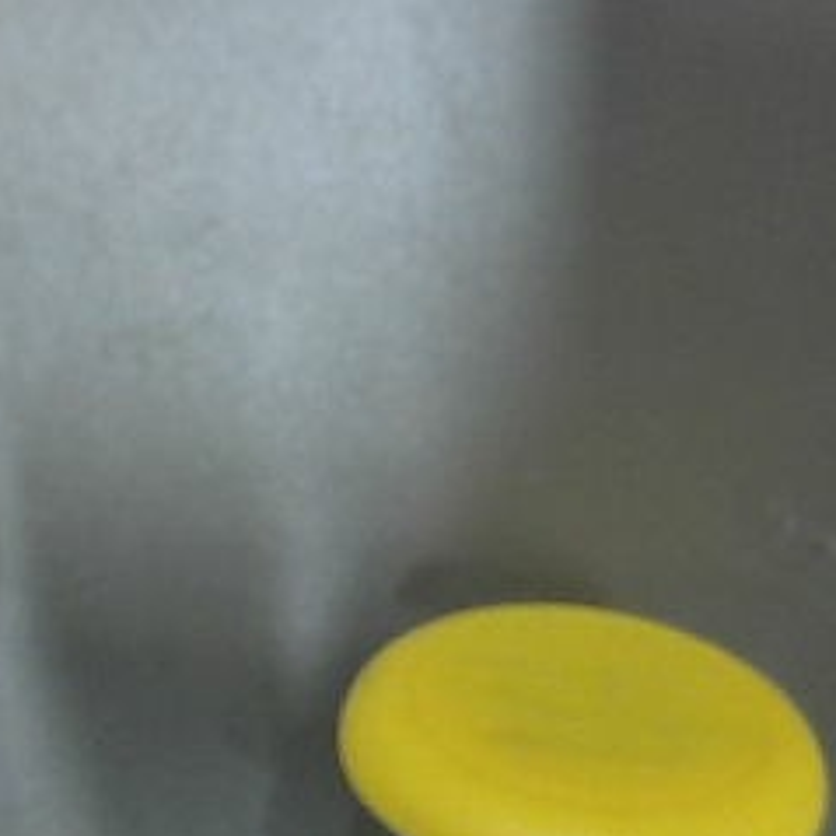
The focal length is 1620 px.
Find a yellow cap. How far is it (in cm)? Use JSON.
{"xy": [582, 757], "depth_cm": 12.6}
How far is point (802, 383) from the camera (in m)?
0.143
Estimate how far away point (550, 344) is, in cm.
14.4
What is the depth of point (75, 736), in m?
0.163
